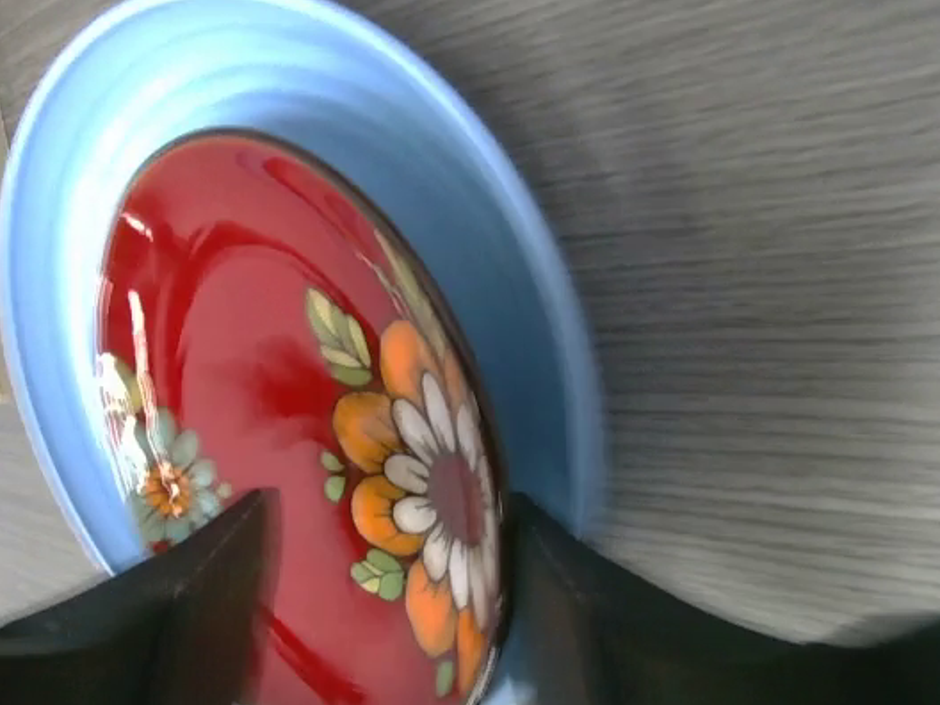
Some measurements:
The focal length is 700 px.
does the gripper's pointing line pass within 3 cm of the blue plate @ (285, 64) no
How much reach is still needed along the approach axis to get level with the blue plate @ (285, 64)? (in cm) 6.5
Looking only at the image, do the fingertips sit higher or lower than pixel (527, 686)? higher
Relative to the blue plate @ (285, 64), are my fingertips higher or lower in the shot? lower
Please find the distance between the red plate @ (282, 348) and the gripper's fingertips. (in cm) 4.0
